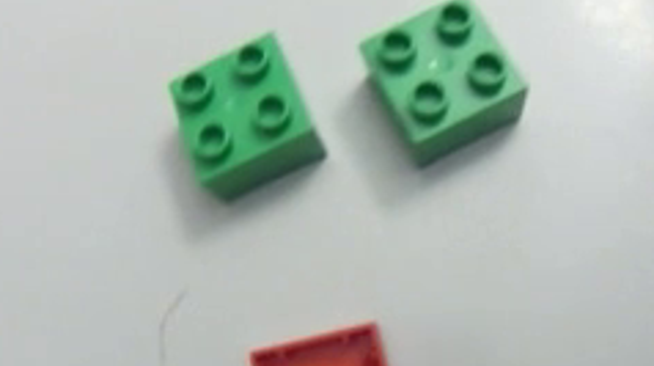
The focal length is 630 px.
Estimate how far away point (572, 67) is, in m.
0.162
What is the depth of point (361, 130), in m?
0.166
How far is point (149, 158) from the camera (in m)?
0.173
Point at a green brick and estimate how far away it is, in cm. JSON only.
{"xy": [449, 83], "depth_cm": 14.5}
